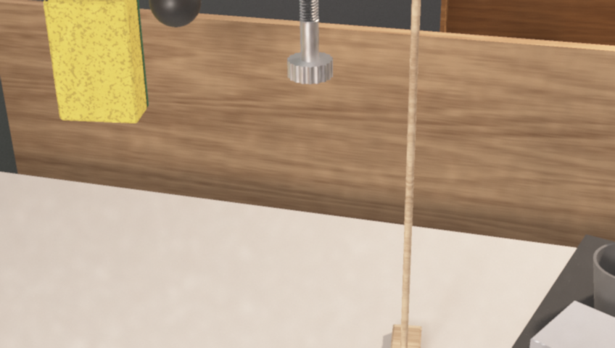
Camera distance of pixel (331, 263)?
3.7 feet
If you measured straight from pixel (4, 208) to pixel (539, 105) with a ruler, what would you get?
2.4 feet
Taking 1.2 feet as the threshold, is pixel (566, 328) beyond it from the camera?
yep
Give me the depth of pixel (539, 105).
4.3 feet
Pixel (558, 30) and pixel (566, 328): distance?
3.8 feet
Work out how far pixel (558, 30) is from the camera's viewpoint.
6.3 feet
Which of pixel (396, 305) or pixel (4, 208) is the shorter distance from the camera?
pixel (396, 305)
